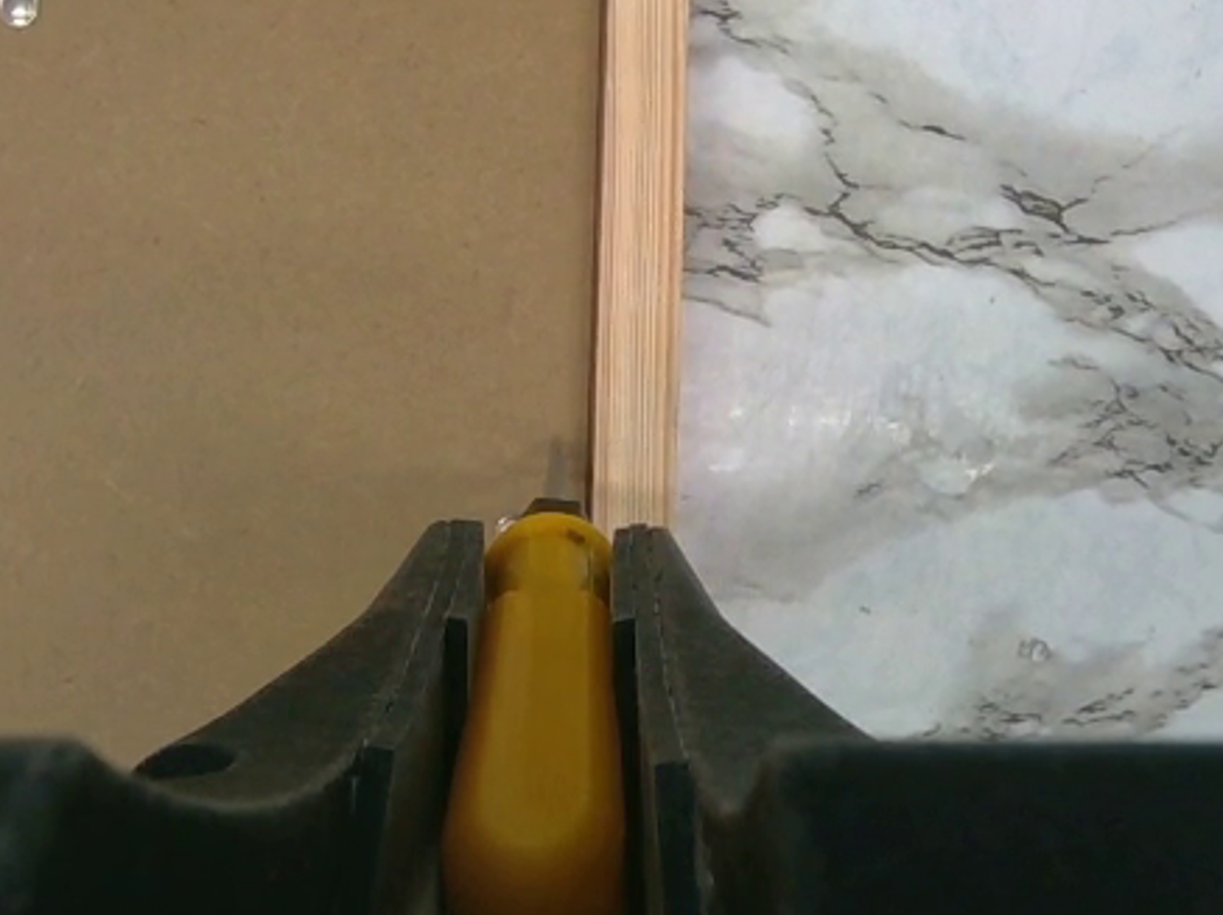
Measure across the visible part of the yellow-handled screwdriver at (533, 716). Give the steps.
Actual size: about 1.1 cm
Edges: (468, 716), (617, 716)
Apparent size = 617 - 468 = 149 px
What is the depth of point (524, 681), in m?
0.094
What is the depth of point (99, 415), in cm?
21.0
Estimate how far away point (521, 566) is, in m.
0.122
